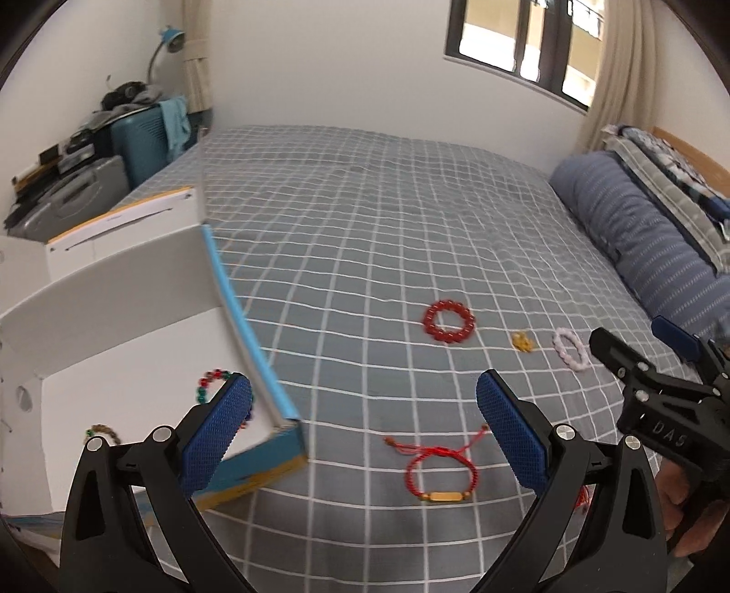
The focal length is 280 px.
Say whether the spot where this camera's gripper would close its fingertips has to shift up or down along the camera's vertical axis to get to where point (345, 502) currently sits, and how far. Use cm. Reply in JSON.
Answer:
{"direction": "down", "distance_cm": 13.6}

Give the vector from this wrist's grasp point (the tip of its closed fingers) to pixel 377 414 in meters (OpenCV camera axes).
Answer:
(0.014, 0.075, 0.122)

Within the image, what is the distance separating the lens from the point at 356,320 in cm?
33.9

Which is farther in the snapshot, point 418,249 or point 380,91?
point 380,91

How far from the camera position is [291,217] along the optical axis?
0.533 m

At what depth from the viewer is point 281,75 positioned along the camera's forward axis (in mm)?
827

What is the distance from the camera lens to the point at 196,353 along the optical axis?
0.270m

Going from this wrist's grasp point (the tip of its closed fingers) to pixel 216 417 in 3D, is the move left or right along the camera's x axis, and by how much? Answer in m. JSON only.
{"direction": "left", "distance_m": 0.049}

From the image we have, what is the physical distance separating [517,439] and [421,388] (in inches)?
8.24

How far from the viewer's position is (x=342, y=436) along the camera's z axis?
233 mm

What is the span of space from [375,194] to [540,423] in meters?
0.661

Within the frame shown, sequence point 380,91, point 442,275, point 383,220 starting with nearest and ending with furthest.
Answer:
point 442,275 < point 383,220 < point 380,91

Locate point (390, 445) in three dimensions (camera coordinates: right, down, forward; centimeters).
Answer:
(2.5, 13.4, 23.2)

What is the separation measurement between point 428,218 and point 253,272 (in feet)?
1.296

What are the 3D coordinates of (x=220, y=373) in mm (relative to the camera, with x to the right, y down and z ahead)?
(-147, 76, 255)

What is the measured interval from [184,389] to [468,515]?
30.1 centimetres

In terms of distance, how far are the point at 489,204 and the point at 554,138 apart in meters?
0.666

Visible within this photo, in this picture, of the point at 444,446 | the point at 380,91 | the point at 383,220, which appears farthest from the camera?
the point at 380,91

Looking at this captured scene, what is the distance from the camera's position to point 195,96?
74.3 cm

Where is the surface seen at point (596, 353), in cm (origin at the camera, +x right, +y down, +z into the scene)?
(14.1, 3.3, 12.4)

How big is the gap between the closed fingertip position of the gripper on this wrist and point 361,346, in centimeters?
18.1

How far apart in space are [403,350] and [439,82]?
1.061 m

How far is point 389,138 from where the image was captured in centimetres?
95.3

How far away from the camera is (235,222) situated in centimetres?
50.1

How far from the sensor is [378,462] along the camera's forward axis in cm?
21.9

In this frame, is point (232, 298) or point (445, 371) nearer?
point (232, 298)
